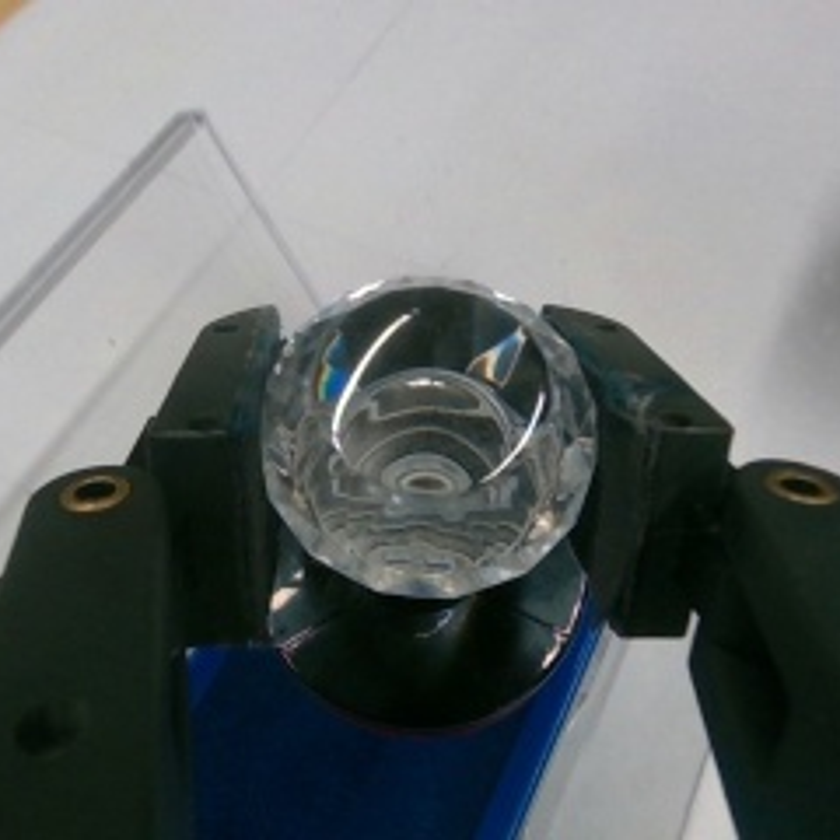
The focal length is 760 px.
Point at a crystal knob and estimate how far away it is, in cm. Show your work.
Position in the image: (428, 442)
Endpoints: (428, 281), (428, 596)
Span in the image = 596 - 281 = 315 px
Actual span ≈ 4.2 cm
Distance = focal length · actual span / span in the image = 760 · 4.2 / 315 = 10.1 cm
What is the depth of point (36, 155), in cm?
27.9
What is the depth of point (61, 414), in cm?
22.6
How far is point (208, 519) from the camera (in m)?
0.083
